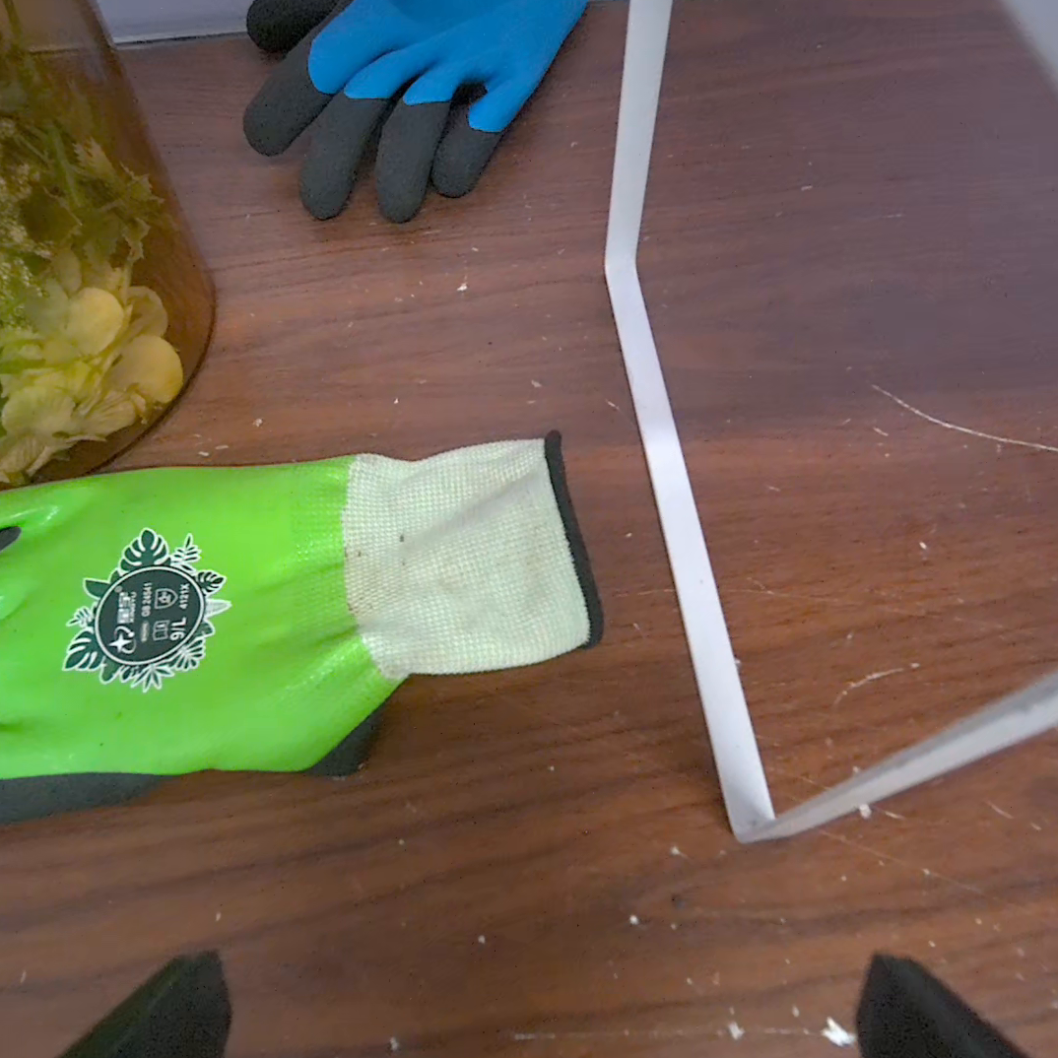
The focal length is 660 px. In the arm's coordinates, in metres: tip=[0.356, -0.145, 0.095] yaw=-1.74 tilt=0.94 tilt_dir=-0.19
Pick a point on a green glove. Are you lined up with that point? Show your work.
Green glove: pixel (90, 636)
Spot straight below the gripper: (519, 959)
Error right in the image ≈ -0.118 m
Error up in the image ≈ 0.074 m
Image right, in the arm's axes = (cos(yaw), sin(yaw)) = (cos(-1.74), sin(-1.74)) = (-0.168, -0.986)
Image up, in the arm's axes = (-sin(yaw), cos(yaw)) = (0.986, -0.168)
Move = error right · image right + error up · image up = -0.118 · (-0.168, -0.986) + 0.074 · (0.986, -0.168) = (0.093, 0.104) m
Goal = tip + move = (0.356, -0.145) + (0.093, 0.104) = (0.449, -0.041) m
Length of the move = √(0.093² + 0.104²) = 0.140 m
Lined up (within 0.02 m)? 0.140 ≥ 0.02, so no
